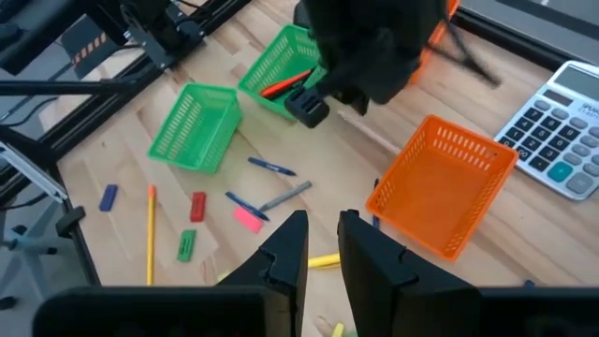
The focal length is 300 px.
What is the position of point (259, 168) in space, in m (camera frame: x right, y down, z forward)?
(-0.061, -0.005, 0.497)

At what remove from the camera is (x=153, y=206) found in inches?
20.52

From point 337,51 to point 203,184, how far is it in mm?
321

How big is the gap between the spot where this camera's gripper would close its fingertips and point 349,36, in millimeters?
244

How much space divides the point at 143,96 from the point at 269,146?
1.118 feet

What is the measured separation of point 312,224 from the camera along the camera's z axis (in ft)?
1.428

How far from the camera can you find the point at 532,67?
1.443ft

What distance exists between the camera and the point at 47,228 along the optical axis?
64.53 inches

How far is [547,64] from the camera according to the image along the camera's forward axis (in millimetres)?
428

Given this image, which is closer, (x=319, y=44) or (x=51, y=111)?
(x=319, y=44)

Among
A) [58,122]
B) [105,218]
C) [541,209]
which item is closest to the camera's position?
[541,209]

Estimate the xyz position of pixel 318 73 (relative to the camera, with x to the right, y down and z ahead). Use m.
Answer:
(0.035, -0.159, 0.493)

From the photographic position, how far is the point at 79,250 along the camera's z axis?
0.533 meters

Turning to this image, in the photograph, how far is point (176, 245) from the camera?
482mm

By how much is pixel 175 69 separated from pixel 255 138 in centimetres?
28.8

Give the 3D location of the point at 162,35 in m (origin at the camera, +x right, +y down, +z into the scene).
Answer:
(-0.277, -0.280, 0.620)

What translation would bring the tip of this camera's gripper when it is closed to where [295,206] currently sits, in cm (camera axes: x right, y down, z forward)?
(-1.4, 3.4, 34.4)

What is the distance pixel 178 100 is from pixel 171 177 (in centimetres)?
13.7

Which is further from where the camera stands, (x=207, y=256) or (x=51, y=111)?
(x=51, y=111)

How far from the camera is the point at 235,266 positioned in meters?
0.441

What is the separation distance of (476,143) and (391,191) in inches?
4.61

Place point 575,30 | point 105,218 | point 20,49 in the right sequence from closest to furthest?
point 105,218, point 20,49, point 575,30

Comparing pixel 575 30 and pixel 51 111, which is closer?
pixel 51 111

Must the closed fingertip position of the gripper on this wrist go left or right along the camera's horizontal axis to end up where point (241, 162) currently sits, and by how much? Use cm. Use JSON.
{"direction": "left", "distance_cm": 10.6}

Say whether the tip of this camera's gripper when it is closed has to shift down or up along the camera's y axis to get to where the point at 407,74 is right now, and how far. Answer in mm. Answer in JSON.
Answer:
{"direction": "up", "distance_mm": 115}

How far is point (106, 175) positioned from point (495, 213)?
65.8 centimetres

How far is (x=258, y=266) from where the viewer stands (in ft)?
0.214
